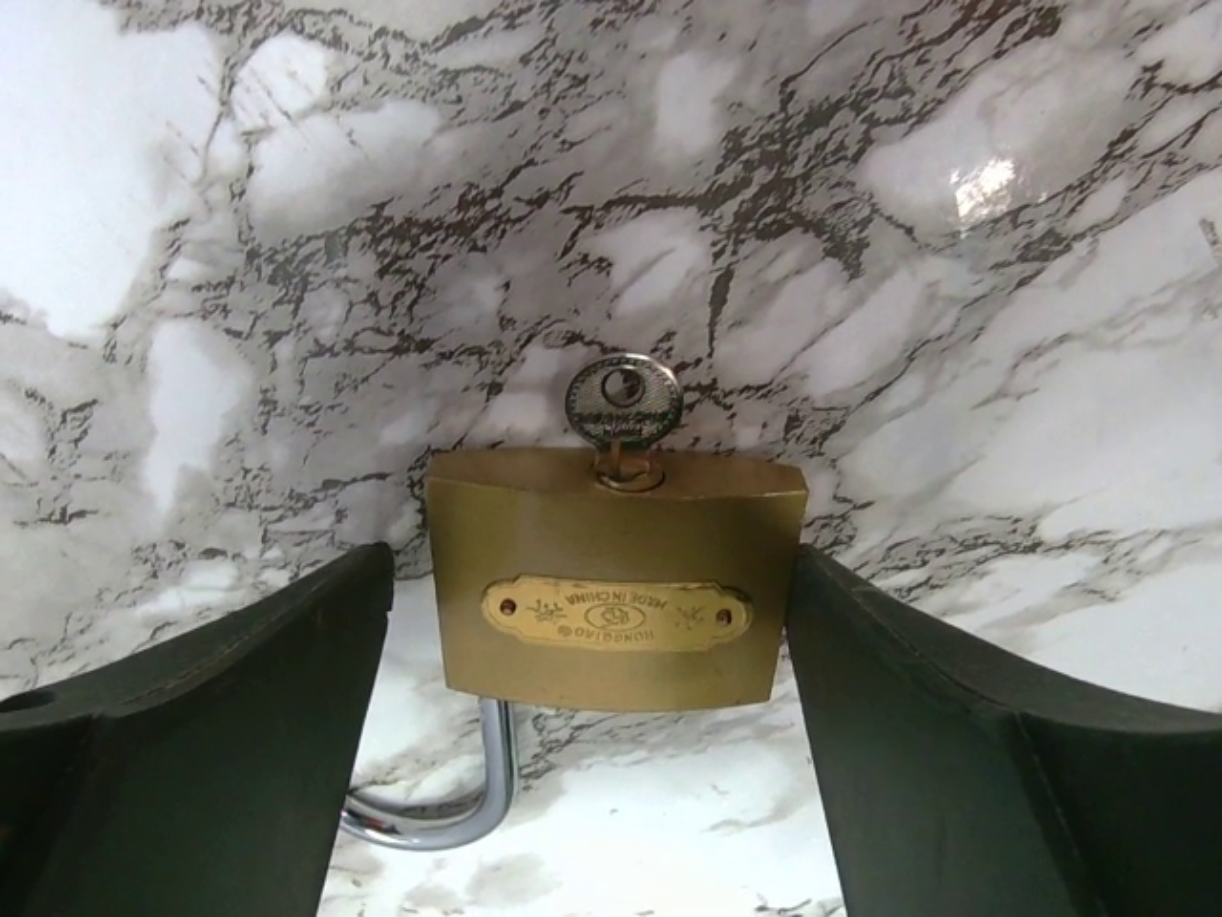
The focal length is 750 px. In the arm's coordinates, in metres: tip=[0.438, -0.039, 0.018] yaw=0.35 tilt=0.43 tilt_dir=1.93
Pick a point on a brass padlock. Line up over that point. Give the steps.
Brass padlock: at (613, 577)
Spot straight below the gripper: (584, 561)
Gap right in the picture ≈ 0.006 m
Gap up in the picture ≈ 0.007 m, after correcting for the viewing angle (in raw pixels, the point is below the landing spot)
Picture right, in the arm's axes = (cos(yaw), sin(yaw)) = (cos(0.35), sin(0.35)) = (0.939, 0.343)
Picture up, in the arm's axes = (-sin(yaw), cos(yaw)) = (-0.343, 0.939)
Move = gap right × picture right + gap up × picture up = 0.006 × (0.939, 0.343) + 0.007 × (-0.343, 0.939) = (0.003, 0.009) m
New position = tip + move = (0.438, -0.039) + (0.003, 0.009) = (0.441, -0.030) m
Distance to move = √(0.003² + 0.009²) = 0.009 m
Lined up already (within 0.02 m)? 0.009 < 0.02, so yes
